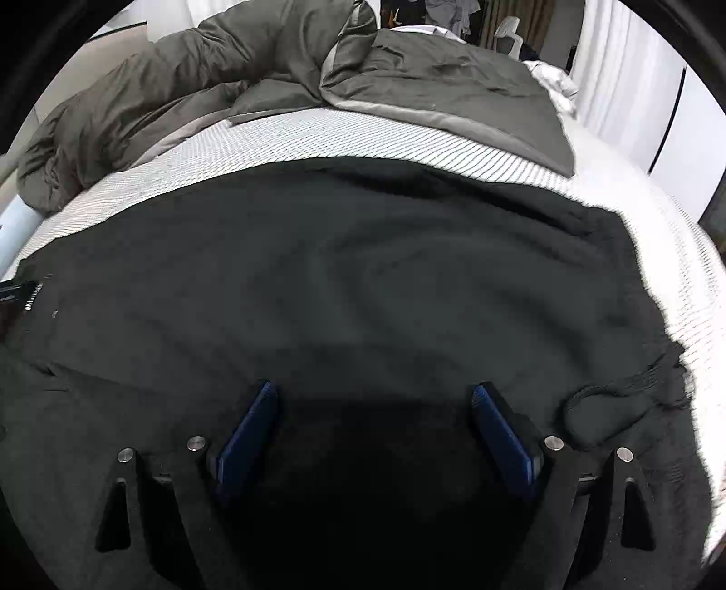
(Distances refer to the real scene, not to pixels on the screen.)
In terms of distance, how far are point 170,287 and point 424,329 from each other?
151 mm

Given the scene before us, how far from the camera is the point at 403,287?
0.477ft

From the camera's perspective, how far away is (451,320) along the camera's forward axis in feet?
0.444

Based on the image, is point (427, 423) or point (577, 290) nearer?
point (427, 423)

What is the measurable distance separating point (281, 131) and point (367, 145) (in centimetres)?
17.5

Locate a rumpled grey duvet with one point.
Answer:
(236, 76)

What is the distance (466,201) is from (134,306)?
24.7 cm

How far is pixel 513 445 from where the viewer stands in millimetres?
72

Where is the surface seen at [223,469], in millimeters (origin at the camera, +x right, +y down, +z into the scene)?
(-42, 45, 61)

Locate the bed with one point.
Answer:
[672, 236]

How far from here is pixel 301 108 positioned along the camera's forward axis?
0.466m

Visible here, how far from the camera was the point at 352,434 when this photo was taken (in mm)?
108

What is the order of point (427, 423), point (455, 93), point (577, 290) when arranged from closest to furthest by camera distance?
point (427, 423)
point (577, 290)
point (455, 93)

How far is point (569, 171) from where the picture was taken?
293mm

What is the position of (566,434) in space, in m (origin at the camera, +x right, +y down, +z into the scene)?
(0.093, 0.060, 0.099)

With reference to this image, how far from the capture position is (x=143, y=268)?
156mm

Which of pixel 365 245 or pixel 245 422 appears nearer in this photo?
pixel 245 422

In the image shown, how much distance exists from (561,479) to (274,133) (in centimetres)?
49.4

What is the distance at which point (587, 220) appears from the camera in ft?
0.588
